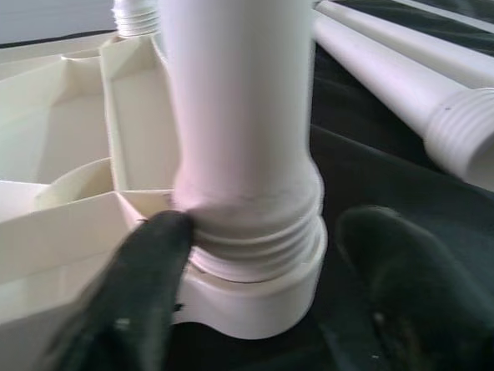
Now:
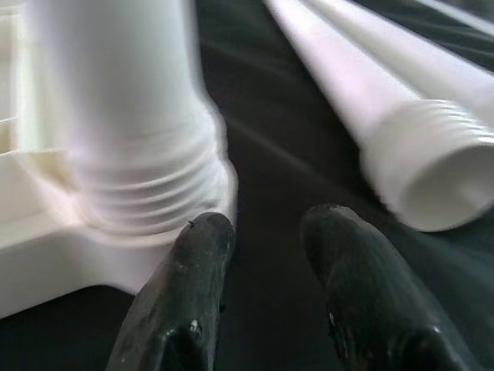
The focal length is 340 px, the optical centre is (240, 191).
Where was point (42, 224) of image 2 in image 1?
hidden
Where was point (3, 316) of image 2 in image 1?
hidden
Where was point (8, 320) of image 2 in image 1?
hidden
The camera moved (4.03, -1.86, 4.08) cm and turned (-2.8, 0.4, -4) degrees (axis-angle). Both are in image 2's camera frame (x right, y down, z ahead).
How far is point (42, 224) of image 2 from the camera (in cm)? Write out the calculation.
Match in image 1: hidden, so can't triangulate
Depth by eye ≈ 11.0 cm
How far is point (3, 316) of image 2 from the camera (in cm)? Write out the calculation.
Match in image 1: hidden, so can't triangulate
Depth by eye ≈ 12.6 cm
